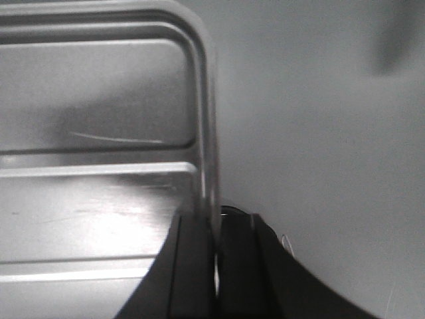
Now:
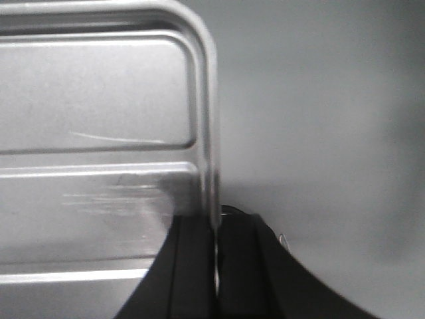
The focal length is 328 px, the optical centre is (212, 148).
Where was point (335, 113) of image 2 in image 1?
[337, 114]
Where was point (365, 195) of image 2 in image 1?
[367, 196]
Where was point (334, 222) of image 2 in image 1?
[335, 223]
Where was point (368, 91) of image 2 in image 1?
[370, 91]
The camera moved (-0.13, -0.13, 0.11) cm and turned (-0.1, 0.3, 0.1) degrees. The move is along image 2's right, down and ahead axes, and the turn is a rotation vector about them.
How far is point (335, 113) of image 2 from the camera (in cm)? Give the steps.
Match in image 1: (337, 114)
Lens distortion: small
With the camera's turn undone = (337, 114) rotated by (0.1, -0.3, -0.1) degrees = (335, 113)
Shift in x = 335 - 335 = 0 px, too small to triangulate
Depth by eye: about 96.8 cm
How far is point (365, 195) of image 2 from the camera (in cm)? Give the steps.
Match in image 1: (367, 196)
Lens distortion: small
With the camera's turn undone = (367, 196) rotated by (0.1, -0.3, -0.1) degrees = (365, 195)
Shift in x = 365 - 365 = 0 px, too small to triangulate
Depth by eye: about 99.7 cm
